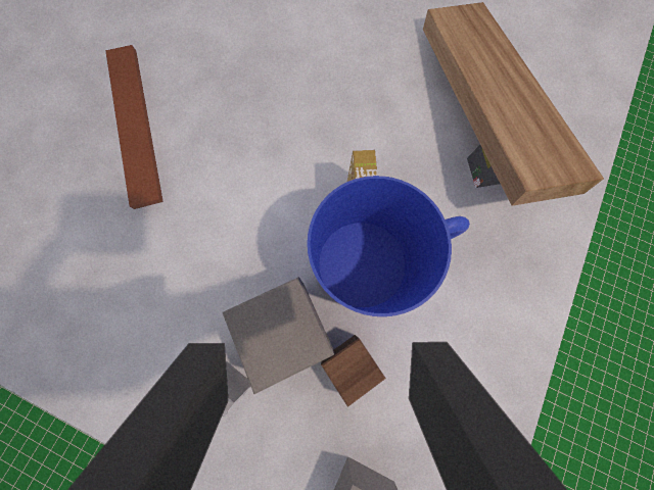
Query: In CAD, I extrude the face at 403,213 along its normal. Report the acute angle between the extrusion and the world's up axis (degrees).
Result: 87
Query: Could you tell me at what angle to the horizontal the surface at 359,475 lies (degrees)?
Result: 90
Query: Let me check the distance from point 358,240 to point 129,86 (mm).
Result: 263
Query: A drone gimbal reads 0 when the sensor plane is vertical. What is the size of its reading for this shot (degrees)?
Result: 78
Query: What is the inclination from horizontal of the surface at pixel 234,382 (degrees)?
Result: 90
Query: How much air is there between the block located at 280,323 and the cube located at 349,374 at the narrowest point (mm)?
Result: 3
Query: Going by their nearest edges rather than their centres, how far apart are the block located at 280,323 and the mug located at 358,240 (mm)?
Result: 11
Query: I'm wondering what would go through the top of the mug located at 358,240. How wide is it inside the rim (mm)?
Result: 82
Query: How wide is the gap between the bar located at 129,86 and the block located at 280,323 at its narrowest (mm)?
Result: 124
